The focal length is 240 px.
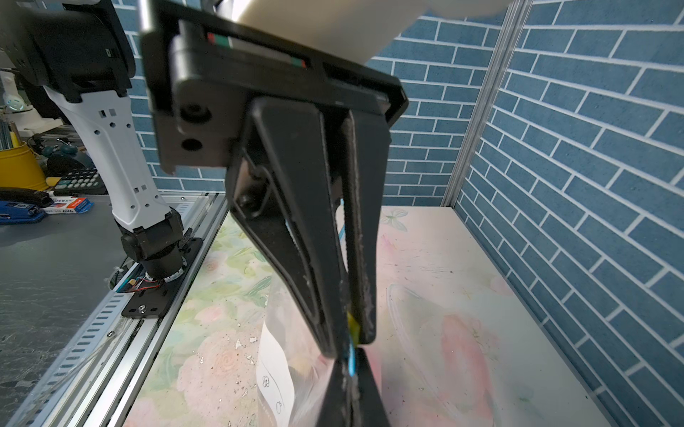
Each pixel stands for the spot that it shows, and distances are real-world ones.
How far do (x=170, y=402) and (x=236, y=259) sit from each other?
0.267 meters

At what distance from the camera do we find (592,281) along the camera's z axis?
0.426 m

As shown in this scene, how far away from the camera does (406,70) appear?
24.26 inches

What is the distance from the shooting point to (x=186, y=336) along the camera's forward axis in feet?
1.368

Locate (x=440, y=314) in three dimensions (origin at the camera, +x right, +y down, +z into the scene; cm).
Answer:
(19.0, 17.5, 49.4)

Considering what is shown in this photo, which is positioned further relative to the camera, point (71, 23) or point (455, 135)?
point (455, 135)

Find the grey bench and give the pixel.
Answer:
(47,281)

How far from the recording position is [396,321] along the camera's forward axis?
47.4cm

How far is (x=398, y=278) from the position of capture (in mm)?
558

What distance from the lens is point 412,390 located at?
38.5 centimetres

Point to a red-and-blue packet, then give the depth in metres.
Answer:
(70, 205), 0.631 metres

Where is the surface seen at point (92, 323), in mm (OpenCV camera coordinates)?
(-448, 163, 421)

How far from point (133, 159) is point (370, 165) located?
16.10 inches

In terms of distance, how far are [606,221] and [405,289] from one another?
36.2 centimetres

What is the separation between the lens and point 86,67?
0.857 ft

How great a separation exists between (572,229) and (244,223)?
59.4 centimetres

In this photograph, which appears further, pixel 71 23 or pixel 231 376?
pixel 231 376

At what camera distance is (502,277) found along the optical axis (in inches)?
23.26

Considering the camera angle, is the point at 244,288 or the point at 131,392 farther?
the point at 244,288
